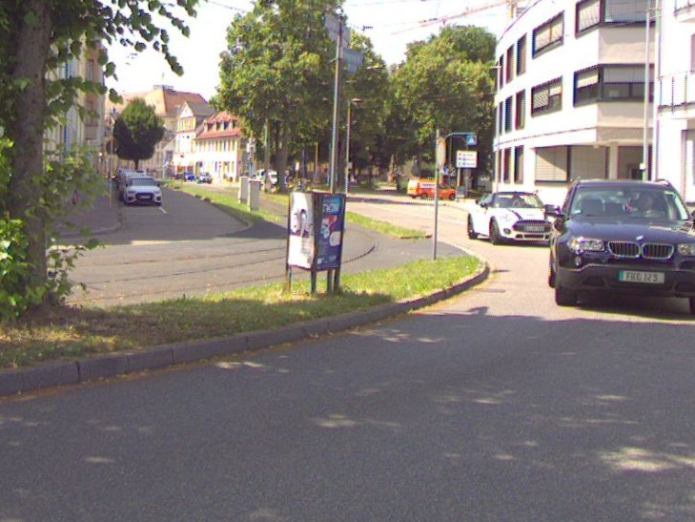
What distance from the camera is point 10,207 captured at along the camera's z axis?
8125mm

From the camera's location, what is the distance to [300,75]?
67400 mm

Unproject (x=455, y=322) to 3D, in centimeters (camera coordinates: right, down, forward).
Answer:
(107, 59, 1048)

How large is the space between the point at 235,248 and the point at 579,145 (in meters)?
31.8

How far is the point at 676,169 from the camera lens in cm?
3553

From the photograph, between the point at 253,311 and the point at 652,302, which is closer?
the point at 253,311

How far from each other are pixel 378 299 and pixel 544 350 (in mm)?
2785

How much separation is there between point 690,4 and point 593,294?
70.1ft

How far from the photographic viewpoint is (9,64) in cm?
803

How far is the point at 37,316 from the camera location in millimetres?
8061

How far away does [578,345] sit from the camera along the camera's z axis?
919 centimetres

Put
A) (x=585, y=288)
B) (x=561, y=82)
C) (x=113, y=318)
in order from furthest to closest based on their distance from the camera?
(x=561, y=82) → (x=585, y=288) → (x=113, y=318)

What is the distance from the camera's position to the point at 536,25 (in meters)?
51.7

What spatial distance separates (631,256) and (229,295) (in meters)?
5.11

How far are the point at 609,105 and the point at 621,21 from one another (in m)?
3.38

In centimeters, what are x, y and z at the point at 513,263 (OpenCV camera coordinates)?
(297, 0, 1873)

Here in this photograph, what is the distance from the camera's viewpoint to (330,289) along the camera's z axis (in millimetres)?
11206

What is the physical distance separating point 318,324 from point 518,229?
17.6 metres

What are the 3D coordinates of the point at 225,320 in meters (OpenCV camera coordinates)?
(-1.13, 0.52, 8.64)

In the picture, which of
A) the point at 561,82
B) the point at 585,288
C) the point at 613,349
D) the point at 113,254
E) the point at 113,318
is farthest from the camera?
the point at 561,82

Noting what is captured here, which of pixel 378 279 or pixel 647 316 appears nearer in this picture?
pixel 647 316

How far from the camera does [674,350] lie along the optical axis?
30.1ft

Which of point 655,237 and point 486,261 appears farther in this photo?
point 486,261
